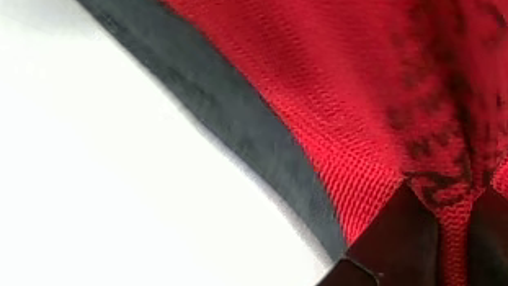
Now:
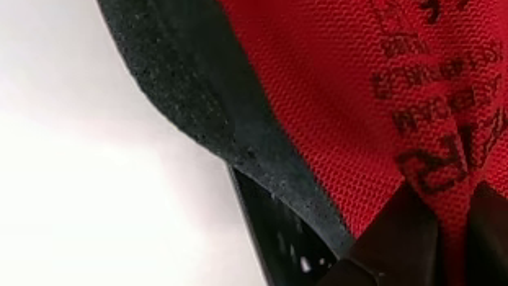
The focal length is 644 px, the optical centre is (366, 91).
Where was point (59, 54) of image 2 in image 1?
out of view
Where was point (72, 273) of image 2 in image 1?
out of view
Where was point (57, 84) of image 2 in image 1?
out of view
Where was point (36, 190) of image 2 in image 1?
out of view
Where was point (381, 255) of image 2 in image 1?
on the gripper
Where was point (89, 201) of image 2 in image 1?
out of view
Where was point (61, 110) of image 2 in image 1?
out of view
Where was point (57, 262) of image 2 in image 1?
out of view
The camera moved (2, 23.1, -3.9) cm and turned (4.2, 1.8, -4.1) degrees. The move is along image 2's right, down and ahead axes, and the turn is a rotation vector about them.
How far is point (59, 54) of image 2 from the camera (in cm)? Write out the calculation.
Match in image 1: out of view, so can't triangulate
Depth ~ 23.0 cm
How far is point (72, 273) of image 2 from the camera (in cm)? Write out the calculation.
Match in image 1: out of view, so can't triangulate
Depth ~ 25.1 cm
